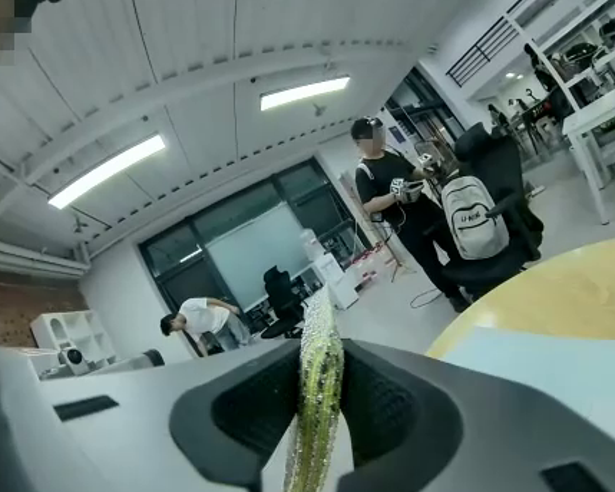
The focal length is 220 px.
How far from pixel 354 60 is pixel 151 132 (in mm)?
2882

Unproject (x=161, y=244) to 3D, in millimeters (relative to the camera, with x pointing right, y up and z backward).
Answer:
(-2671, 3, -3598)

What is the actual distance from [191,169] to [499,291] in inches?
148.43

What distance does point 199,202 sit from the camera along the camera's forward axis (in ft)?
12.008

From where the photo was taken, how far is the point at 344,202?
14.594 ft

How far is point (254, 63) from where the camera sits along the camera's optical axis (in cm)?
176.3

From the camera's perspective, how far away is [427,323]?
1775 millimetres

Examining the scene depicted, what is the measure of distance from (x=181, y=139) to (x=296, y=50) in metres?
1.751

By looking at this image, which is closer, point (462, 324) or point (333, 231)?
point (462, 324)

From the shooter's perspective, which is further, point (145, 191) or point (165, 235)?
point (165, 235)

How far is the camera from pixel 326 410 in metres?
0.082

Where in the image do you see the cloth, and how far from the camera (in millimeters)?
(314, 409), 82 millimeters

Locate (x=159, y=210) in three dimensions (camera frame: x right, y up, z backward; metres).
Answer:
(-2.519, 0.582, -3.311)

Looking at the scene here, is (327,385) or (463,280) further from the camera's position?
(463,280)

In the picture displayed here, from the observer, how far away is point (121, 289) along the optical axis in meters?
3.015

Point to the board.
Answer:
[584,385]

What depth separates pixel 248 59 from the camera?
1.747 metres

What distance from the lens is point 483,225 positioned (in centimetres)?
98.0

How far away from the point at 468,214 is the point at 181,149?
126.61 inches
